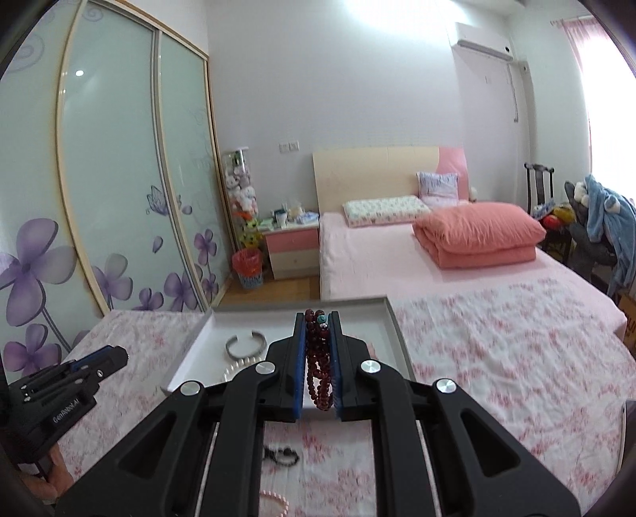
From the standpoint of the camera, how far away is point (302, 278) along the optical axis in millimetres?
2106

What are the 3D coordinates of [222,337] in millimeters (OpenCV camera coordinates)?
(-166, 139, 393)

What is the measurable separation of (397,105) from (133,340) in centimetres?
242.1

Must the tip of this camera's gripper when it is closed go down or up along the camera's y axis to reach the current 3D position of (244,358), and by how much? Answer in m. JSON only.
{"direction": "down", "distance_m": 0.113}

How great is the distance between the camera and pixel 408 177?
2038 millimetres

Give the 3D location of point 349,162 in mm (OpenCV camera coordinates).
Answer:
(286, -840, 2020)

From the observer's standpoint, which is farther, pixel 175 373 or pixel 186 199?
pixel 186 199

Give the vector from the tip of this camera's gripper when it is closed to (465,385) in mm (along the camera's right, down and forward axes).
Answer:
(188, 126, 111)

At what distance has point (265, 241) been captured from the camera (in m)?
2.081

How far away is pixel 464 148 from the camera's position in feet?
6.462

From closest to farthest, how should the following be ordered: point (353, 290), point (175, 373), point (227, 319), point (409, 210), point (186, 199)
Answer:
point (175, 373)
point (227, 319)
point (353, 290)
point (186, 199)
point (409, 210)

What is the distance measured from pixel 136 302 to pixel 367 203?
5.919ft

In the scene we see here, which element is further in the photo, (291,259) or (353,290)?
(291,259)

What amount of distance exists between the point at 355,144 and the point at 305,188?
61.3 cm

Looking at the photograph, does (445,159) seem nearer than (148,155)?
No

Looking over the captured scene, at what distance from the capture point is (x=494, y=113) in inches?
69.71

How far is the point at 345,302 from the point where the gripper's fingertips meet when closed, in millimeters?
290

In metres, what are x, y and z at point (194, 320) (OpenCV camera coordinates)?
(-0.251, 0.128, 0.448)

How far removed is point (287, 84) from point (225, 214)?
1.369m

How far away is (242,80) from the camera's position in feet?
5.803

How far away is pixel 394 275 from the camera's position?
3.705 feet

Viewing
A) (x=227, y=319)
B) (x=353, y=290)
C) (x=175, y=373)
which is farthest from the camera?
(x=353, y=290)

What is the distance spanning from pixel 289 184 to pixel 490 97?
240.8 cm

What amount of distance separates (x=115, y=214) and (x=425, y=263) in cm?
159.6

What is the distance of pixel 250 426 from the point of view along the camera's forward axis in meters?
0.048

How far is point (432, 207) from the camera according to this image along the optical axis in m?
1.820

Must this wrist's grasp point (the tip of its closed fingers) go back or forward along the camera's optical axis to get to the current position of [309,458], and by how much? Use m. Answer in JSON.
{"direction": "forward", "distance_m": 0.064}
